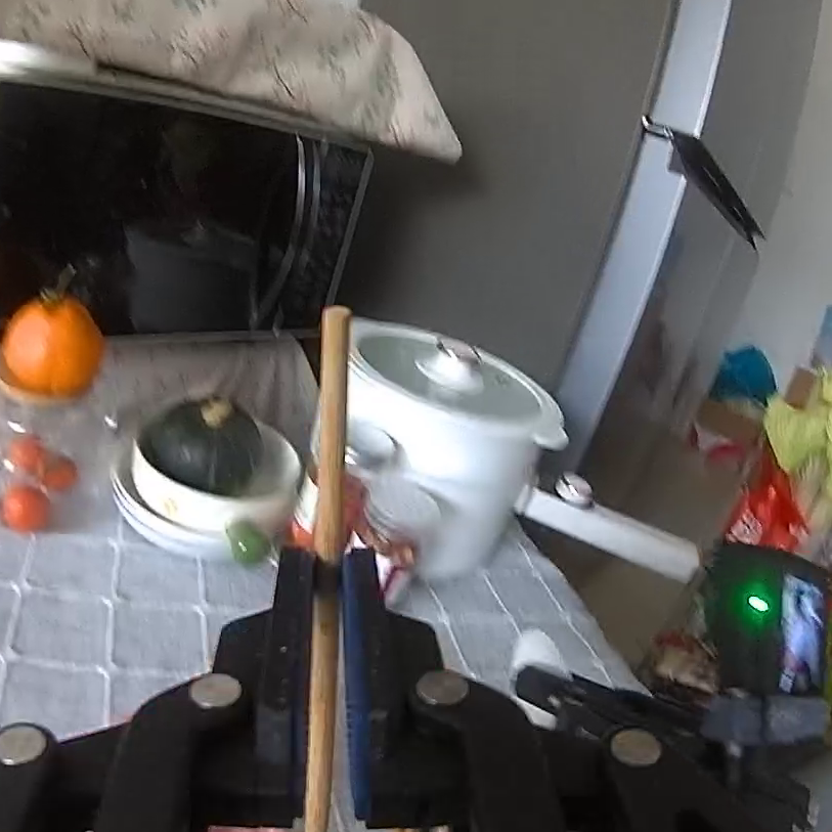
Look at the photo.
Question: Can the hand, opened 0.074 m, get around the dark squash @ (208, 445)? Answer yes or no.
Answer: no

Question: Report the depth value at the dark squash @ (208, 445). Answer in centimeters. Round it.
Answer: 52

